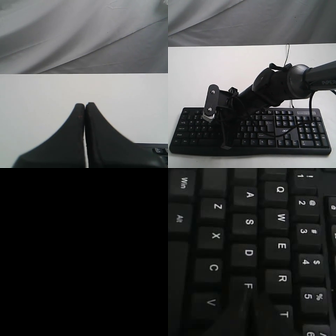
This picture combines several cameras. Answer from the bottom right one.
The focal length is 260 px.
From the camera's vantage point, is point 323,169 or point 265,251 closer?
point 265,251

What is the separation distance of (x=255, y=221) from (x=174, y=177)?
0.056 meters

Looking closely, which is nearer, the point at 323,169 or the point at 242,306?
the point at 242,306

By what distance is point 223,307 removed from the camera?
13.3 cm

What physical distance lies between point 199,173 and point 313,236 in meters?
0.079

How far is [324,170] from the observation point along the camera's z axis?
17.0 cm

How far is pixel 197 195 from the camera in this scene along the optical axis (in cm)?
15.6

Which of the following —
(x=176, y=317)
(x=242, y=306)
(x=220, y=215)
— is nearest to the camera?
(x=242, y=306)

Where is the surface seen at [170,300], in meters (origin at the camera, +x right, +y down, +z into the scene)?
(-0.041, 0.025, 0.132)

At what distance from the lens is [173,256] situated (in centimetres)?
14.0

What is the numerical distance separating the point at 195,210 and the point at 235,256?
37 mm

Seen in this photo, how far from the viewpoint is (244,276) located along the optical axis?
14.0cm

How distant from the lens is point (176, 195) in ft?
0.501

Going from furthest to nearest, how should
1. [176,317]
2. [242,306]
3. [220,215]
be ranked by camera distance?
1. [220,215]
2. [176,317]
3. [242,306]

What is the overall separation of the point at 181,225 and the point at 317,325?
0.091 m

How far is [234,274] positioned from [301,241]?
0.043m

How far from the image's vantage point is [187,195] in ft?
0.501

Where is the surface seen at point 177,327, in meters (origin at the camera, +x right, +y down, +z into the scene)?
(-0.037, 0.037, 0.128)

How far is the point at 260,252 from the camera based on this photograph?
0.146 meters

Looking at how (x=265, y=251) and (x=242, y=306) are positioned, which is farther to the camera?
(x=265, y=251)

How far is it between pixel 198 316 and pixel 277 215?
7.3cm

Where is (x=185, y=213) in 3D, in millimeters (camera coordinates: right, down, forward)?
(-38, -22, 149)

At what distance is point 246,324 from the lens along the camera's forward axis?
0.291 feet
